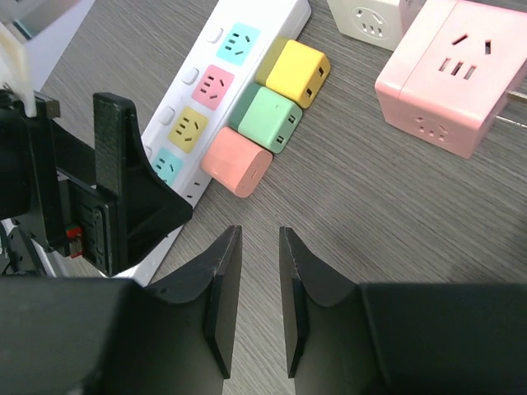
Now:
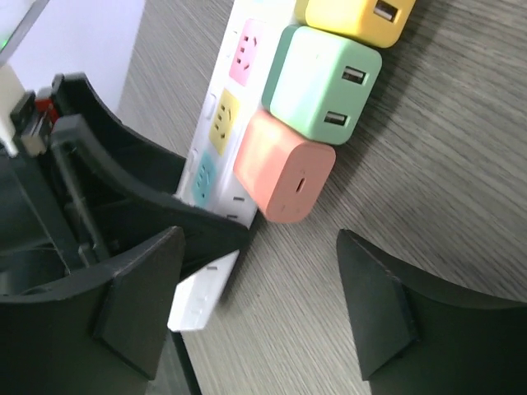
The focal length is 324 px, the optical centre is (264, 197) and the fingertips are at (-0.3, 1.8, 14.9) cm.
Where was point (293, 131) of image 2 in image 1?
[255, 143]
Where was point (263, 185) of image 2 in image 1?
[235, 173]
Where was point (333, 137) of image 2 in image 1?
[276, 149]
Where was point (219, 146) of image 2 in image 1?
[184, 146]
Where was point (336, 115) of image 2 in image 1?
[280, 137]
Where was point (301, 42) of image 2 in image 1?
[264, 95]
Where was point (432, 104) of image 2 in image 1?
[327, 135]
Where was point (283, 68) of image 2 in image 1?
[250, 107]
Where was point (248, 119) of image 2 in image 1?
[215, 131]
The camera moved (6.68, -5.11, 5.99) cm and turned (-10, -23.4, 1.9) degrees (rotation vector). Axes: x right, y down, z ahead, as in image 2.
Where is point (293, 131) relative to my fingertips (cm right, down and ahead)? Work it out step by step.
Same point in image 1: (255, 143)
Lens distortion: small
Corrected for the turn = (255, 143) rotated by (10, 23.4, -1.9) degrees = (394, 73)
Shift in x = 394 - 293 = 101 px
Pixels from centre = 394 - 264 = 130 px
Depth = (focal length * move right - pixels from centre * move ahead) / shift = (324 * 6.68 - 130 * 5.99) / 101 = (2164.32 - 778.7) / 101 = 1385.62 / 101 = 13.7 cm
Right of the camera = (x - centre x) * depth / focal length = (293 - 264) * 13.7 / 324 = 1.2 cm
Down from the camera = (y - centre y) * depth / focal length = (131 - 197) * 13.7 / 324 = -2.8 cm
From the fingertips = (right, down, depth) - fingertips = (1.2, -2.8, 13.7) - (-0.3, 1.8, 14.9) = (1.5, -4.6, -1.2) cm
Between the fingers? no
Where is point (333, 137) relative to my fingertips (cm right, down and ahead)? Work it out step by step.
Same point in image 1: (276, 149)
Lens distortion: small
Corrected for the turn = (276, 149) rotated by (10, 23.4, -1.9) degrees = (420, 77)
Shift in x = 420 - 333 = 87 px
Pixels from centre = 420 - 264 = 156 px
Depth = (focal length * move right - pixels from centre * move ahead) / shift = (324 * 6.68 - 156 * 5.99) / 87 = (2164.32 - 934.44) / 87 = 1229.88 / 87 = 14.1 cm
Right of the camera = (x - centre x) * depth / focal length = (333 - 264) * 14.1 / 324 = 3.0 cm
Down from the camera = (y - centre y) * depth / focal length = (137 - 197) * 14.1 / 324 = -2.6 cm
From the fingertips = (right, down, depth) - fingertips = (3.0, -2.6, 14.1) - (-0.3, 1.8, 14.9) = (3.3, -4.4, -0.8) cm
Between the fingers? no
